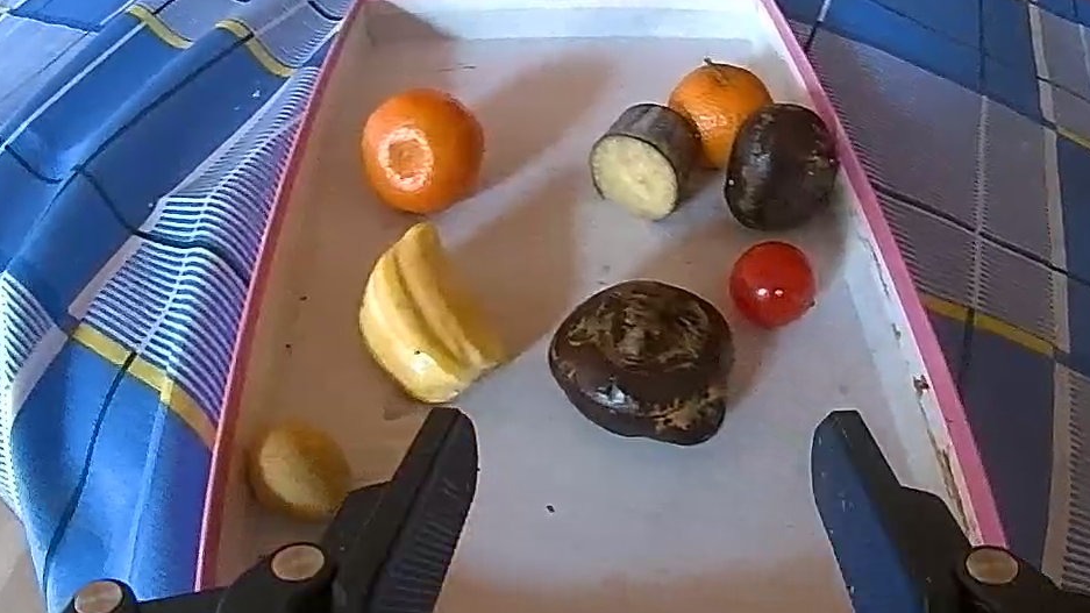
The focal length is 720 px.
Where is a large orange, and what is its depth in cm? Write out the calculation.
Location: (424, 149)
Opposite edges: (406, 91), (440, 210)
Size in pixels = sqrt((440 - 406)^2 + (210 - 91)^2) = 124 px
True size: about 4.1 cm
Distance = focal length * true size / size in pixels = 720 * 4.1 / 124 = 23.8 cm
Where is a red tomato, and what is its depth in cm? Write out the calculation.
Location: (773, 283)
Opposite edges: (733, 304), (811, 265)
Size in pixels = sqrt((811 - 733)^2 + (304 - 265)^2) = 87 px
True size: about 2.6 cm
Distance = focal length * true size / size in pixels = 720 * 2.6 / 87 = 21.5 cm
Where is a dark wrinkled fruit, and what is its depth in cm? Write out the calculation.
Location: (642, 361)
Opposite edges: (550, 346), (730, 372)
Size in pixels = sqrt((730 - 550)^2 + (372 - 346)^2) = 182 px
True size: about 4.8 cm
Distance = focal length * true size / size in pixels = 720 * 4.8 / 182 = 19.0 cm
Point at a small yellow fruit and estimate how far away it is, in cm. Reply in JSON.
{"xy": [299, 468], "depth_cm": 15.2}
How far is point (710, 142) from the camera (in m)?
0.248
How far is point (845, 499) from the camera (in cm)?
9.7
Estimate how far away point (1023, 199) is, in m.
0.286
